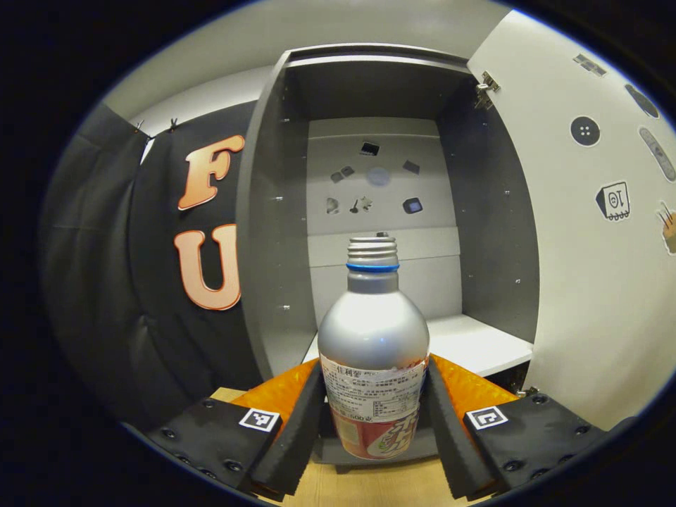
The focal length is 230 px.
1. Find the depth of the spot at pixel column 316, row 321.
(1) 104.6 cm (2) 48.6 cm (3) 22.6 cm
(2) 48.6 cm
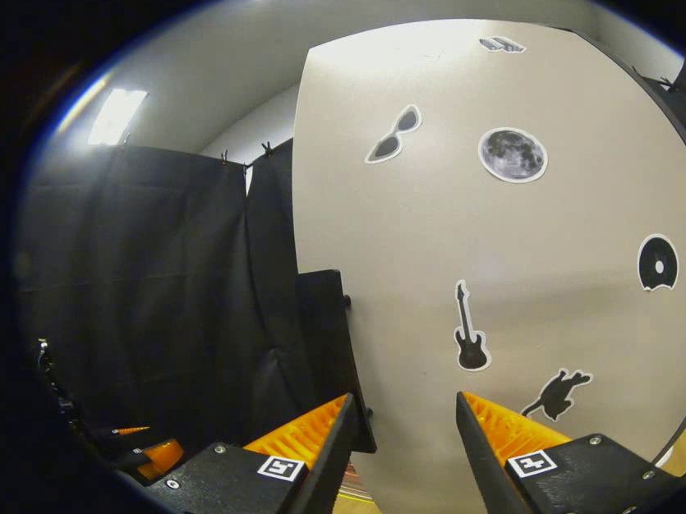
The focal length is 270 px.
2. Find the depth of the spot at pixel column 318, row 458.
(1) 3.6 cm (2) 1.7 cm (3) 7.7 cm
(3) 7.7 cm
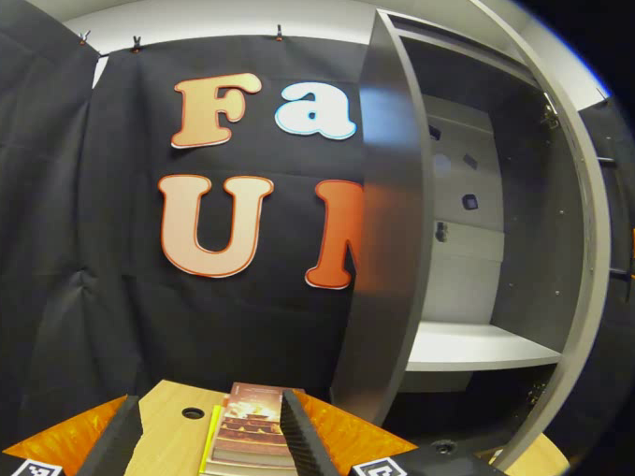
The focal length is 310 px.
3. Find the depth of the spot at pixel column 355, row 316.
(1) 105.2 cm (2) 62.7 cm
(2) 62.7 cm
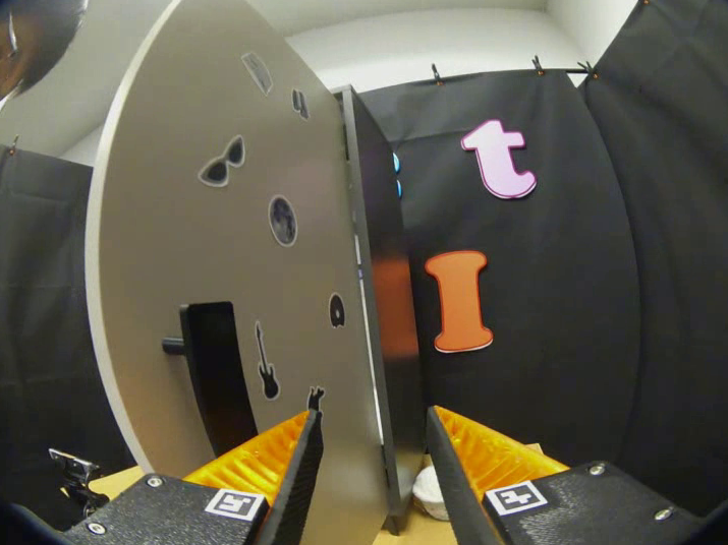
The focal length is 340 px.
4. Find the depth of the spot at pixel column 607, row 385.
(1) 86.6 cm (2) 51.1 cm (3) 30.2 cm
(2) 51.1 cm
